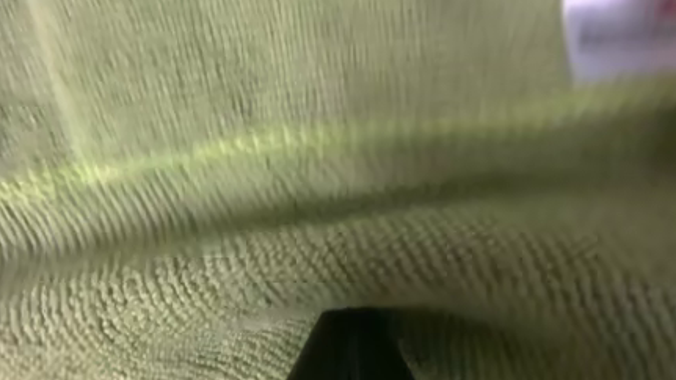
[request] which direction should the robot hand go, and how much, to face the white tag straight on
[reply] Along its own axes, the gripper should go toward the white tag by 1.9 in right and 2.3 in up.
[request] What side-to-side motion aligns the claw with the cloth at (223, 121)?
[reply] Measured left/right from the fingertips, the cloth sits 0.9 in left.
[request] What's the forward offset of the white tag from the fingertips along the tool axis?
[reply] Projected onto the approach axis, the distance from the fingertips to the white tag comes to 0.6 in.
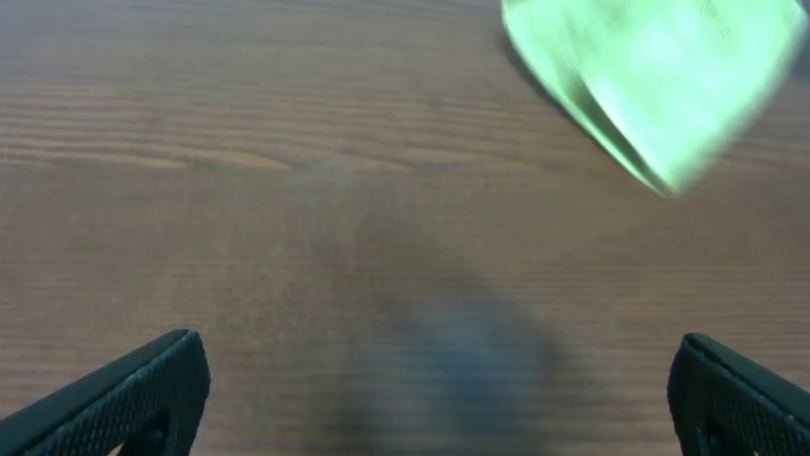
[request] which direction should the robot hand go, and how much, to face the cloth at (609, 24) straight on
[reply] Along its own axes, the gripper should go toward the cloth at (609, 24) by 5.2 in right and 0.4 in up.
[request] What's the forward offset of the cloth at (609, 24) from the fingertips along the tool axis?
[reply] Projected onto the approach axis, the distance from the fingertips to the cloth at (609, 24) comes to 12.8 in.
